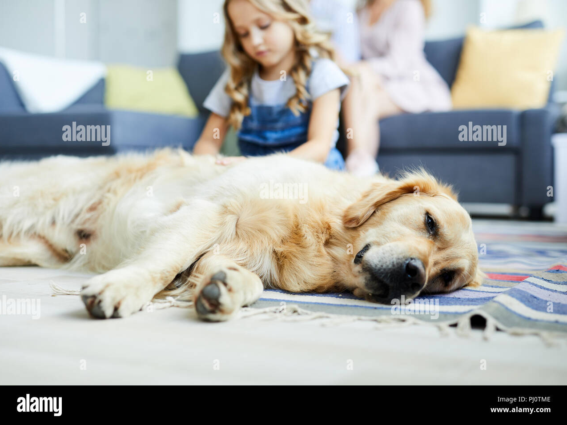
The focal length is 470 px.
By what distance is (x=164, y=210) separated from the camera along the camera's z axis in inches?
70.6

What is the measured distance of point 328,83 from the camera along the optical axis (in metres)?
2.81

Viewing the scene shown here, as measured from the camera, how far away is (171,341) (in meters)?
1.09

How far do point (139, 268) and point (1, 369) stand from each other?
0.49 meters

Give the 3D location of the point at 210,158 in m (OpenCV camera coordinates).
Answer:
(-0.33, -0.24, 2.14)

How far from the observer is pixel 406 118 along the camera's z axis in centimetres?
443

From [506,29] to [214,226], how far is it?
4983 millimetres

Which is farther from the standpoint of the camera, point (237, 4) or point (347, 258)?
point (237, 4)

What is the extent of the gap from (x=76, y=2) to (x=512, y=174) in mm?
7546

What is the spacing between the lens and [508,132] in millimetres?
4218

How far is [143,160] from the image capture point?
2203mm

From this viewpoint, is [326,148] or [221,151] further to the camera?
[221,151]

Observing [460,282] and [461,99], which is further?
[461,99]

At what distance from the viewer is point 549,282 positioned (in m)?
1.63

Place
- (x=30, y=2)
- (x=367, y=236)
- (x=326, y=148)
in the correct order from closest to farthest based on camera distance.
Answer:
(x=367, y=236) → (x=326, y=148) → (x=30, y=2)

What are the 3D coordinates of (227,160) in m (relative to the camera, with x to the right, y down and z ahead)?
(-0.25, -0.23, 2.10)

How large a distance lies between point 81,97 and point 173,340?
481 centimetres

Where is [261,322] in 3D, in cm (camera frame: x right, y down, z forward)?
(-6, 29, 125)

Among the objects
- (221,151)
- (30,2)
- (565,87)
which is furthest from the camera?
(30,2)

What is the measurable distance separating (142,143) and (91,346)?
3.29 m

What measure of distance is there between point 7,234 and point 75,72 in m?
3.63

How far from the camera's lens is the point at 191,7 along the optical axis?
8.20 m

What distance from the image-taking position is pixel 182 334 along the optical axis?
1.15m
